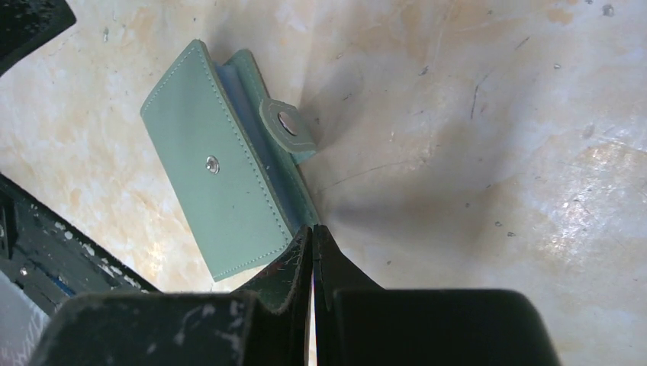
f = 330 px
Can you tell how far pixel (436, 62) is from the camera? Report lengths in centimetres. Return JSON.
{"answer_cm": 12.2}

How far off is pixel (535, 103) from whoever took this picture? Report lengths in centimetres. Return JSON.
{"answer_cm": 11.0}

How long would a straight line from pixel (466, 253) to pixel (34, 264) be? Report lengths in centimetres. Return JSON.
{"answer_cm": 40.2}

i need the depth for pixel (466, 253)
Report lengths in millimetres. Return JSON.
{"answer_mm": 131}

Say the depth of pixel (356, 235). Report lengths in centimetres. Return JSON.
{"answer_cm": 15.3}

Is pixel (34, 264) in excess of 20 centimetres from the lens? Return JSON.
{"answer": true}

